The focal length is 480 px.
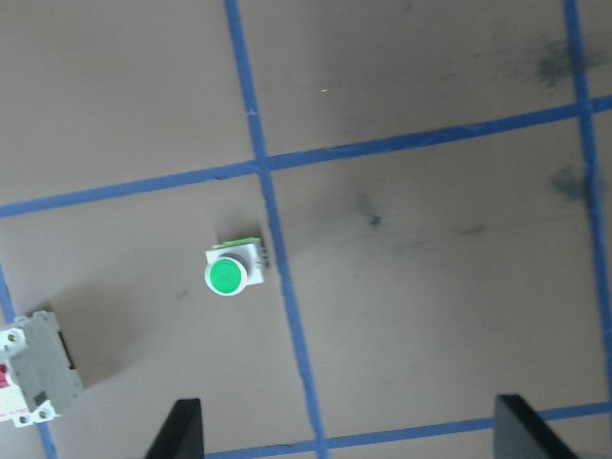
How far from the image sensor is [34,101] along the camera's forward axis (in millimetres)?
372

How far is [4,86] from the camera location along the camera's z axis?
37.2cm

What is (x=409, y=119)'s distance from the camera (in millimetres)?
356

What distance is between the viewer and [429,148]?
35.8cm

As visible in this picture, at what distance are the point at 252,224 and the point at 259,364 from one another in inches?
4.57

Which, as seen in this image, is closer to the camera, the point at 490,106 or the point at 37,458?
the point at 490,106

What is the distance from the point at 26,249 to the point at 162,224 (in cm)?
11.7

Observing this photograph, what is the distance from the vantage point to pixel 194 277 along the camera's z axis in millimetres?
385

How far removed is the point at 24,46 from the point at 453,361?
1.362 feet

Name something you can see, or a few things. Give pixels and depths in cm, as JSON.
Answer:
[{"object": "button", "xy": [228, 275], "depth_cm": 32.0}, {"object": "grey breaker", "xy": [23, 368], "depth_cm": 34.5}]

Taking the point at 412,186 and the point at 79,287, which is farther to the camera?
the point at 79,287

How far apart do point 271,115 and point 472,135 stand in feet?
0.50

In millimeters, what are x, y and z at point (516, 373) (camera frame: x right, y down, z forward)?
(168, 115, 380)

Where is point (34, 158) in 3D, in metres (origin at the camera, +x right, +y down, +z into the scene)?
(-0.215, -0.056, 0.379)

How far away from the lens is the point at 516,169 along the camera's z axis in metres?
0.36

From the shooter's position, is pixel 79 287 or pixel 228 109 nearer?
pixel 228 109

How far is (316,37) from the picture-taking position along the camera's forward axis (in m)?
0.35

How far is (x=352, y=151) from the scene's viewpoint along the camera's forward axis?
362mm
